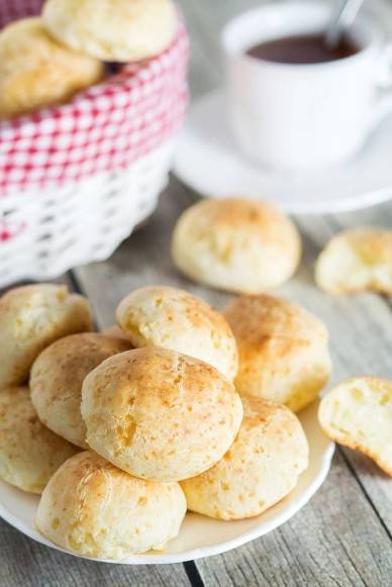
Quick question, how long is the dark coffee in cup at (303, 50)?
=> 59 mm.
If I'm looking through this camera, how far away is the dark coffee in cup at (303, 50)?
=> 705 mm.
